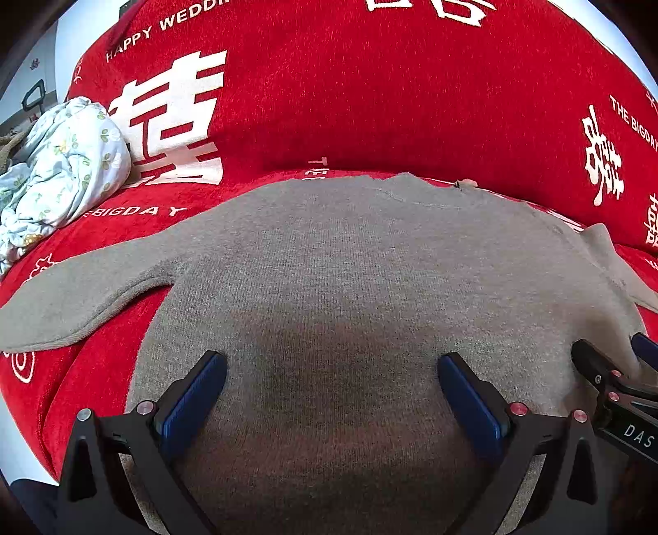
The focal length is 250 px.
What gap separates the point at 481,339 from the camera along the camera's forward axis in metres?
0.112

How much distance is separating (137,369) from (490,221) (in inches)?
11.99

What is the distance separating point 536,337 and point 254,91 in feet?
1.503

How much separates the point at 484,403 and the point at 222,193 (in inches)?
16.70

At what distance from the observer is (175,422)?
60 mm

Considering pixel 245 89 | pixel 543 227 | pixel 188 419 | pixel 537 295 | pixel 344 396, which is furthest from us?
pixel 245 89

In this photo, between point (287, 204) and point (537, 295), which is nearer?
point (537, 295)

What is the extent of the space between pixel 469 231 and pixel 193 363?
226mm

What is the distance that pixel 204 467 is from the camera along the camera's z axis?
0.220 ft

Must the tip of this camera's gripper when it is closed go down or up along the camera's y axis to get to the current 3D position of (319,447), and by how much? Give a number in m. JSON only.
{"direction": "down", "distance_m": 0.025}

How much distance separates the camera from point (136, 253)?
0.648 feet

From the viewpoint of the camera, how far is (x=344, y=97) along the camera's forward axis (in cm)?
29.0

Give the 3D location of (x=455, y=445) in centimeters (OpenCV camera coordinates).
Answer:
(4.8, 6.3, 7.4)

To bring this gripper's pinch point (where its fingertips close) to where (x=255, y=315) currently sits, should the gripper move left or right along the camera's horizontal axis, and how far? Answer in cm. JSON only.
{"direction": "left", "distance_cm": 3.8}

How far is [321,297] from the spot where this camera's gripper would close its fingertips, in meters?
0.027

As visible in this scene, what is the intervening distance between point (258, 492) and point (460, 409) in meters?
0.080

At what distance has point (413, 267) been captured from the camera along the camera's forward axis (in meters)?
0.156

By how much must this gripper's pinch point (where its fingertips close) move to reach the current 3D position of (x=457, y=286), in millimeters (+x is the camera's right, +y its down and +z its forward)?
(78, -32, 12)

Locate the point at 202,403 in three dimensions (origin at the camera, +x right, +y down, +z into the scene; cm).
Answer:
(-4.8, 4.6, 7.9)

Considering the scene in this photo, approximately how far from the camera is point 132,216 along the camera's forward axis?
10.64 inches

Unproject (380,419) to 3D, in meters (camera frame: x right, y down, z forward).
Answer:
(0.019, 0.053, 0.086)

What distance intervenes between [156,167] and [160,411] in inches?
21.30

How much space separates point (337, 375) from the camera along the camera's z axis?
3.95 inches

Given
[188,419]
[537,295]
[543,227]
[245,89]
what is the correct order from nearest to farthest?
[188,419] → [537,295] → [543,227] → [245,89]

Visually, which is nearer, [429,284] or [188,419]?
[188,419]

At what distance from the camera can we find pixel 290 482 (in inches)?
2.61

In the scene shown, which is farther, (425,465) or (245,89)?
(245,89)
